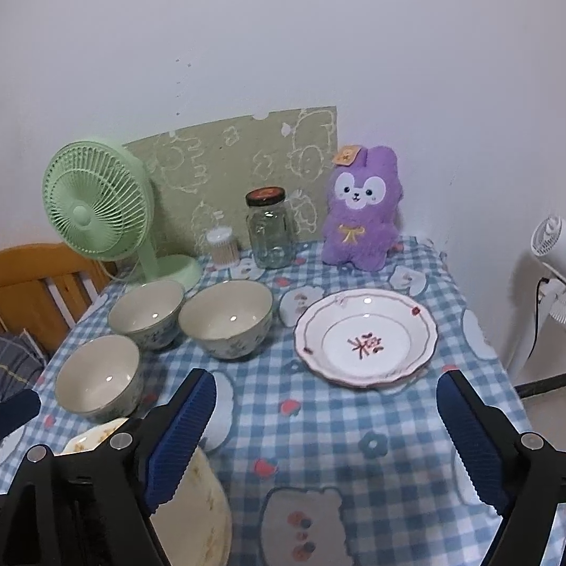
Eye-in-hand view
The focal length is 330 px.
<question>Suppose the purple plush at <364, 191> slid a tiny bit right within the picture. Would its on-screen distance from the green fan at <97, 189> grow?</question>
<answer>Yes.</answer>
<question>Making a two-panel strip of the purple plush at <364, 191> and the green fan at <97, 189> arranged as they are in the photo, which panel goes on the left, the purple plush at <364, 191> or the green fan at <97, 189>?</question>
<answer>The green fan.</answer>
